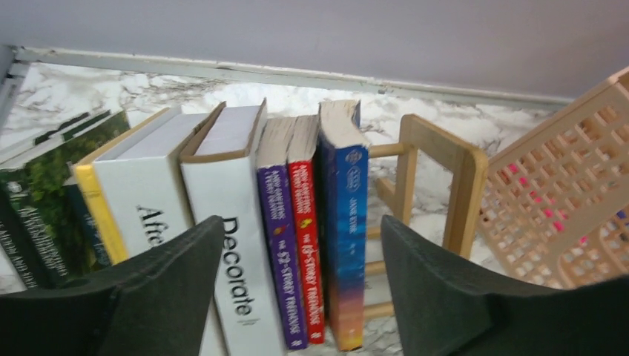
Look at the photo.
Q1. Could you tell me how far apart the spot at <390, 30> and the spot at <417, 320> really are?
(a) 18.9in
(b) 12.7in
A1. a

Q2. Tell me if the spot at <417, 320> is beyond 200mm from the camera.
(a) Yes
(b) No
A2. b

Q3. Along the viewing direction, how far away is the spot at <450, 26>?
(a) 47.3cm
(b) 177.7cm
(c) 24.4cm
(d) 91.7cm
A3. a

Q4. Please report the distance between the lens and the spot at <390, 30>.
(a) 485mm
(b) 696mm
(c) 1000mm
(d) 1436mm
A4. a

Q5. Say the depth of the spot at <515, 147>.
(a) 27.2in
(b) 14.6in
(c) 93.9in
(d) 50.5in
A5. b

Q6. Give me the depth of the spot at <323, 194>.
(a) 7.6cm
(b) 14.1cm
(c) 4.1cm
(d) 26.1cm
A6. d

